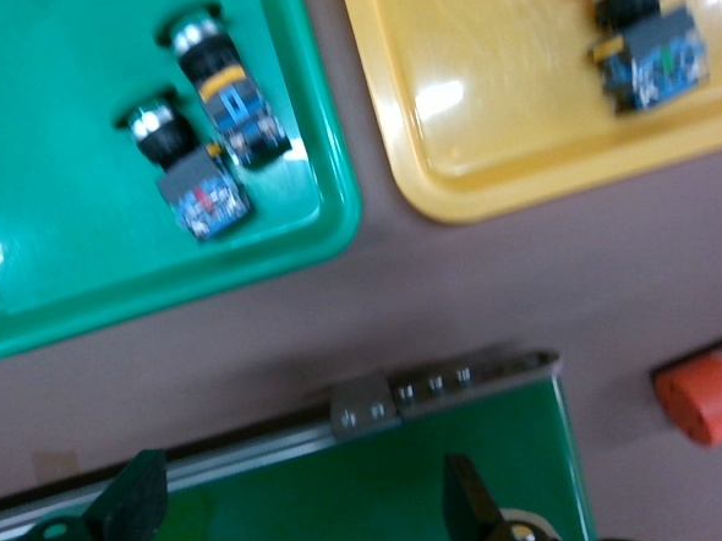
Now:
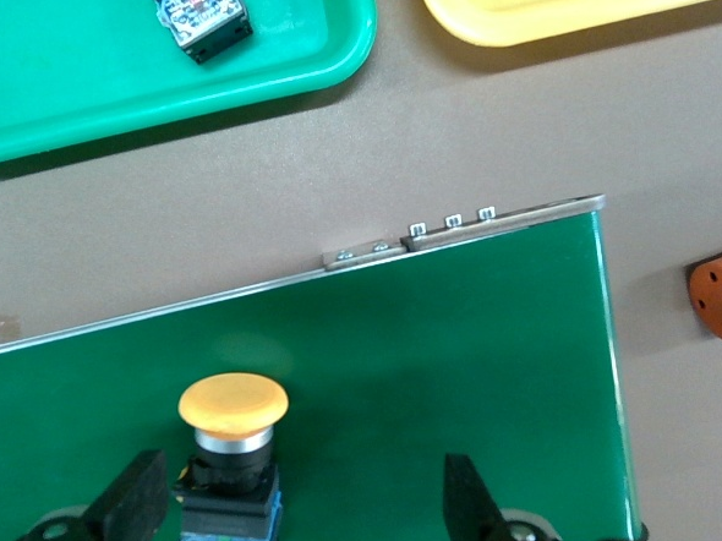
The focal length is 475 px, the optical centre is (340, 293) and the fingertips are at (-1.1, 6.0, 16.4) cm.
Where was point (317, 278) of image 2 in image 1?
[328, 447]
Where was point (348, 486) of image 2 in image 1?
out of view
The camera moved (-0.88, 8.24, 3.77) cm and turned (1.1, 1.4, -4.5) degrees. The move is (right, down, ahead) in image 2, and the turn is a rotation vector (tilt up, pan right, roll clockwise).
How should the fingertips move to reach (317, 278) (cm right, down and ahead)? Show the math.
Same point in image 1: (328, 447)
Lens distortion: small
Corrected for the turn = (328, 447) rotated by (-1.1, -1.4, 4.5) degrees = (304, 455)
Shift in y = 455 − 278 = 177 px
Pixels from centre = 455 − 293 = 162 px
Depth = (focal length × move down − pixels from centre × move ahead) / shift = (475 × 8.24 − 162 × 3.77) / 177 = (3914 − 610.74) / 177 = 3303.26 / 177 = 18.7 cm
Right of the camera = (x − centre x) × depth / focal length = (317 − 340) × 18.7 / 475 = -0.9 cm
Down from the camera = (y − centre y) × depth / focal length = (278 − 293) × 18.7 / 475 = -0.6 cm
Offset = (right, down, depth) − fingertips = (-0.9, -0.6, 18.7) − (-1.1, 6.0, 16.4) = (0.2, -6.6, 2.3) cm
Would closing now pinch that exact spot? no
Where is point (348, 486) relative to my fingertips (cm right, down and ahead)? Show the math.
Same point in image 1: out of view, so can't triangulate
Estimated depth ≈ 20.1 cm
Right of the camera = (x − centre x) × depth / focal length = (348 − 340) × 20.1 / 475 = 0.3 cm
Down from the camera = (y − centre y) × depth / focal length = (486 − 293) × 20.1 / 475 = 8.2 cm
Offset = (right, down, depth) − fingertips = (0.3, 8.2, 20.1) − (-1.1, 6.0, 16.4) = (1.4, 2.2, 3.7) cm
Would closing now pinch that exact spot? no
